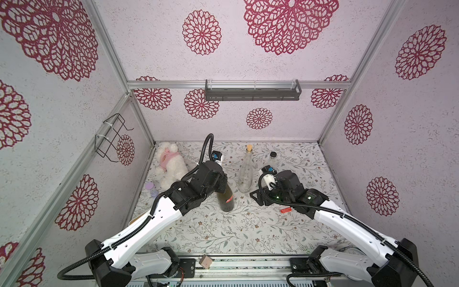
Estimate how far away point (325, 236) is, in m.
0.844
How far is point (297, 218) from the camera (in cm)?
89.7
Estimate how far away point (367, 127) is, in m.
0.872
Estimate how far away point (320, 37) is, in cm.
79.6
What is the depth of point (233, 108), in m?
1.085
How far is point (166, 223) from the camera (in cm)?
46.1
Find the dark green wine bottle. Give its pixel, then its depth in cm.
(226, 201), 80.8 cm
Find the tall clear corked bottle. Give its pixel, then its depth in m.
(243, 186), 1.022 m
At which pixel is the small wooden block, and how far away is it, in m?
(206, 262), 0.754 m
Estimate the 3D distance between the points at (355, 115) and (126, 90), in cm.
123.1
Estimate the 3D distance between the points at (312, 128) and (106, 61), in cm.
122.3
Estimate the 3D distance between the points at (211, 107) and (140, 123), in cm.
45.7
